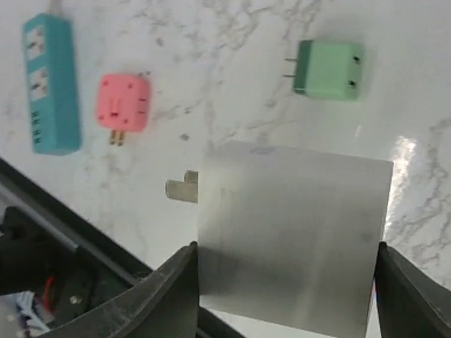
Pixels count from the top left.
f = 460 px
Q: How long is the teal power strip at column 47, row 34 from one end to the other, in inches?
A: Best guess, 6.4 in.
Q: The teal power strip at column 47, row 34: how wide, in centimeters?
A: 5.6 cm or so.
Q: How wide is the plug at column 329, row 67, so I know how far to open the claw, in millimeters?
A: Best guess: 49 mm.
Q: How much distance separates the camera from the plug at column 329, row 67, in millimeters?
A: Close to 330 mm.
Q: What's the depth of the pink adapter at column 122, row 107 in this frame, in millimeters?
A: About 463 mm.
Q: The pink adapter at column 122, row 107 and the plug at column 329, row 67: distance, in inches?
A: Somewhere around 9.5 in.
